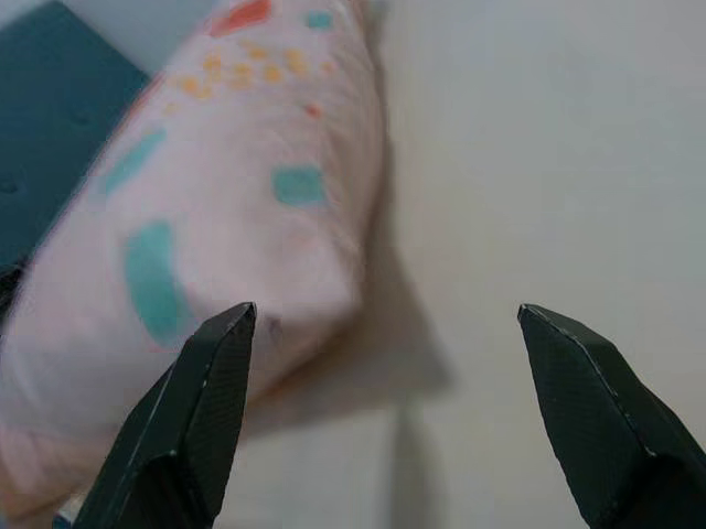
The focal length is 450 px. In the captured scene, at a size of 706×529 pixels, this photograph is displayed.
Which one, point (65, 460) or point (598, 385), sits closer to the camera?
point (598, 385)

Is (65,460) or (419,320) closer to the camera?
(419,320)

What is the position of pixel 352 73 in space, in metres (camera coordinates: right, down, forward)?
(0.000, -0.124, 0.301)

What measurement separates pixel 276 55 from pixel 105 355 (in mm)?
196

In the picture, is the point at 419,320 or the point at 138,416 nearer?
the point at 138,416

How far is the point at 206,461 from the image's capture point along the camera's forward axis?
0.07 meters

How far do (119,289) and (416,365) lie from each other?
0.369ft

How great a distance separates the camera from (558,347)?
0.09 m

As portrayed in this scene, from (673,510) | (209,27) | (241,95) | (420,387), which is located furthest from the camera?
(209,27)

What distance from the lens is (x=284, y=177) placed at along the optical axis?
0.18 m

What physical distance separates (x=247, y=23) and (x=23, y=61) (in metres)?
0.82

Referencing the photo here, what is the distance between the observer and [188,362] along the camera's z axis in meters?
0.08

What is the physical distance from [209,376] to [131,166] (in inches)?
5.90

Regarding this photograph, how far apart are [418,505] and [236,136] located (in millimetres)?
159

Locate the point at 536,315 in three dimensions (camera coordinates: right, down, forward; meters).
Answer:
(0.043, 0.014, 0.103)

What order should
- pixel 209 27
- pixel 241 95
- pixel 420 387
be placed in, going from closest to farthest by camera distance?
pixel 420 387 < pixel 241 95 < pixel 209 27

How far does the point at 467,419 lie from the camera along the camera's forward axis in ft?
0.47

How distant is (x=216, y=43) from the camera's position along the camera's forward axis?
28.0 centimetres

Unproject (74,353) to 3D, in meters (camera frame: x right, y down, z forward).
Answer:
(-0.112, 0.039, 0.180)

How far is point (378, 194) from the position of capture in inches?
10.61

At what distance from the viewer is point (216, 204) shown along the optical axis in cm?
16.4

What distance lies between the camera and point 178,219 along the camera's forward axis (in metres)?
0.16

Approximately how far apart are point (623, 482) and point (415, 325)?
11.2 cm
